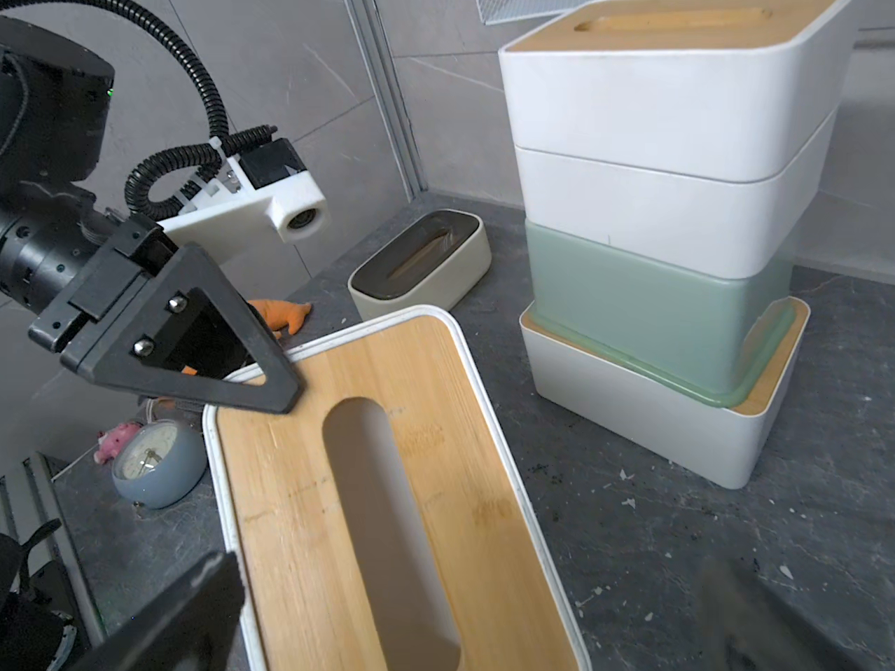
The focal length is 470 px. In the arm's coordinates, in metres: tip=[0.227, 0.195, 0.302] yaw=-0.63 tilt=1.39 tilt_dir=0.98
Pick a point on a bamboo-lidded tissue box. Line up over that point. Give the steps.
Bamboo-lidded tissue box: at (294, 504)
Where the gripper would land: below the picture
Gap right in the picture ≈ -0.093 m
Gap up in the picture ≈ 0.065 m
Picture right, in the arm's axes = (cos(yaw), sin(yaw)) = (cos(-0.63), sin(-0.63)) = (0.808, -0.589)
Picture up, in the arm's axes = (-sin(yaw), cos(yaw)) = (0.589, 0.808)
Move = gap right * picture right + gap up * picture up = -0.093 * (0.808, -0.589) + 0.065 * (0.589, 0.808) = (-0.037, 0.107) m
Goal = tip + move = (0.227, 0.195) + (-0.037, 0.107) = (0.190, 0.302) m
Length of the move = sqrt((-0.037)^2 + 0.107^2) = 0.113 m
Lined up already (within 0.02 m)? 0.113 >= 0.02, so no
